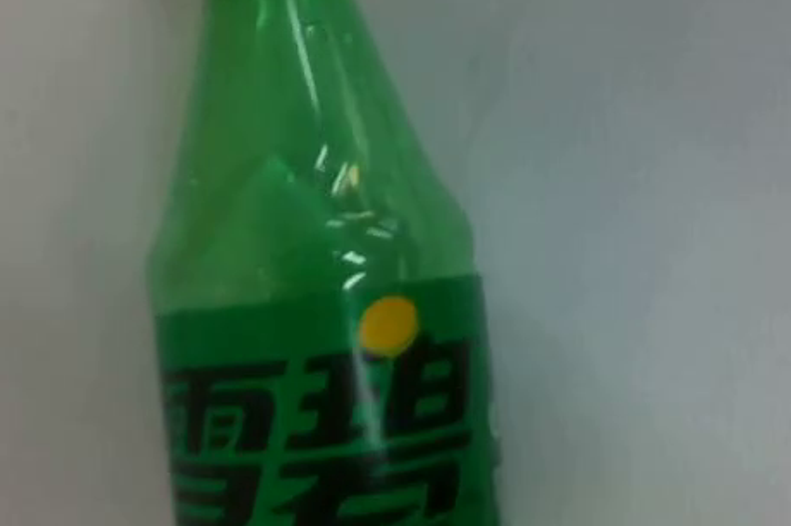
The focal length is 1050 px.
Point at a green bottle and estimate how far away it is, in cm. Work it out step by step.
Location: (315, 286)
Edges: (158, 341), (483, 305)
Span in pixels = sqrt((483 - 158)**2 + (341 - 305)**2) = 327 px
Real span ~ 5.8 cm
Distance = focal length * real span / span in pixels = 1050 * 5.8 / 327 = 18.6 cm
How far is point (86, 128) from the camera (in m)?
0.23
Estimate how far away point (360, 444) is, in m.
0.17
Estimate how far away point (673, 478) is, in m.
0.23
